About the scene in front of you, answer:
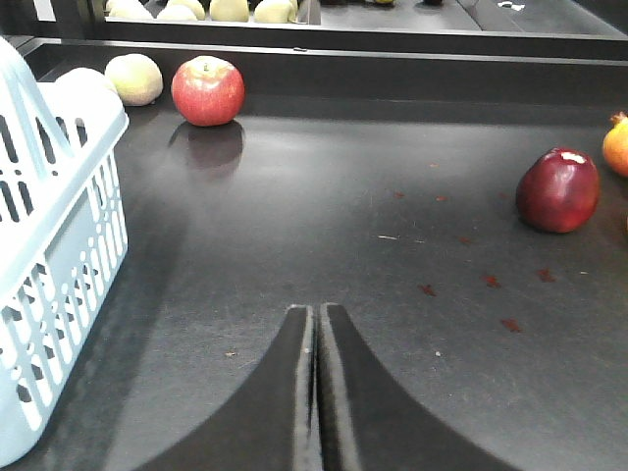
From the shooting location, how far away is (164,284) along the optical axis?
1.459 ft

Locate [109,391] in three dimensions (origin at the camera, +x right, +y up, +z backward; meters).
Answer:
(-0.148, -0.125, -0.353)

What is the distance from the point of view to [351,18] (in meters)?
1.167

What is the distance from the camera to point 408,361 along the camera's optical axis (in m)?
0.385

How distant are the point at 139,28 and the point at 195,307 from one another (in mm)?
627

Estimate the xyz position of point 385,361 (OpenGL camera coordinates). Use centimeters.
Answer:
(5.7, -11.3, -38.4)

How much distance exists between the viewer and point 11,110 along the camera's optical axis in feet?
0.841

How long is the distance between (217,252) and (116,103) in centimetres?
16.8

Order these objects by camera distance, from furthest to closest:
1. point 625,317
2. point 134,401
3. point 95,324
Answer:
point 625,317, point 95,324, point 134,401

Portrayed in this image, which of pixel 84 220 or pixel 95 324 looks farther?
pixel 95 324

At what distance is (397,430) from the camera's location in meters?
0.067

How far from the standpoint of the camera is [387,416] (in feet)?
0.232

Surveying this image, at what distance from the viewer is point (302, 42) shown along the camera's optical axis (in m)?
0.864

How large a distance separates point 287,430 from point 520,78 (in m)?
0.830

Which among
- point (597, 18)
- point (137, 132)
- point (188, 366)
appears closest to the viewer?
point (188, 366)

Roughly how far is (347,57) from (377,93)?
0.255 feet

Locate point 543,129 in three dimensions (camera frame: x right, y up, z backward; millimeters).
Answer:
(348, 137, -739)

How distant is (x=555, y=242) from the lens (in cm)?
51.3

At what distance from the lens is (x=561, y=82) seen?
0.782 metres

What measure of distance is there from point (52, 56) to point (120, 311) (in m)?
0.546

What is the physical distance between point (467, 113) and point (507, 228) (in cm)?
30.4

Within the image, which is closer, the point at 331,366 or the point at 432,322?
the point at 331,366

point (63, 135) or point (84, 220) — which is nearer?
point (63, 135)
